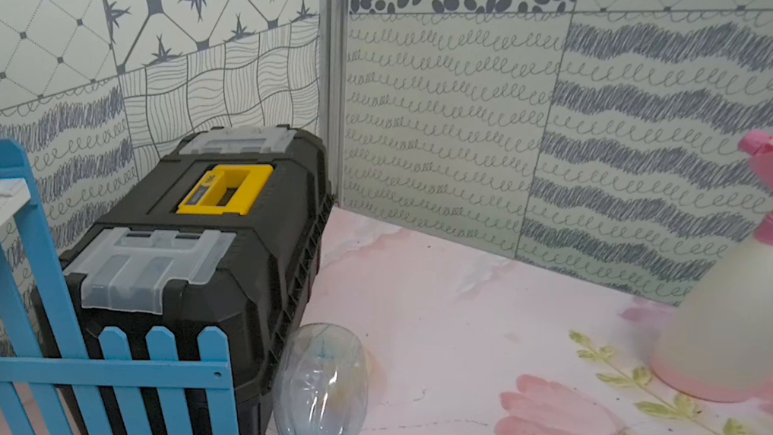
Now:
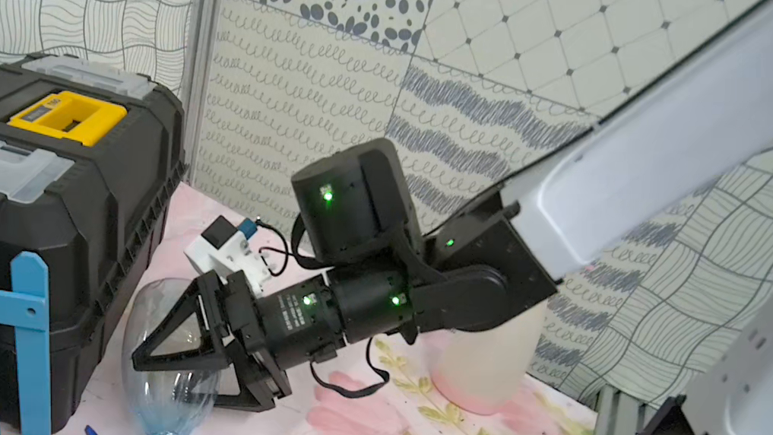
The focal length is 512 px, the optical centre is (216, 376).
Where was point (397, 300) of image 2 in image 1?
moved
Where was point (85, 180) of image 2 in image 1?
[247, 249]
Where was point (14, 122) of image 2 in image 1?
[182, 208]
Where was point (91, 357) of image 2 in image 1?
[270, 401]
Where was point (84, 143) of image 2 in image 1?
[241, 212]
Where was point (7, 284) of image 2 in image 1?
[196, 355]
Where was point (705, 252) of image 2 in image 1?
out of view
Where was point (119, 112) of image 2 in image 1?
[267, 171]
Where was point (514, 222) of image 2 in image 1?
moved
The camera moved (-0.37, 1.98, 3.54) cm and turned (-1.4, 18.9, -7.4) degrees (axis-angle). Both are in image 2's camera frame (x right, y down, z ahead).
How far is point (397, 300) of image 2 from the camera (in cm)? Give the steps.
In image 1: it moved, so can't triangulate
Estimated depth ≈ 36.0 cm
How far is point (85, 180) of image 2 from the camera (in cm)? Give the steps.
In image 1: (247, 249)
Lens distortion: small, but non-square pixels can throw off triangulation
Estimated depth ≈ 37.3 cm
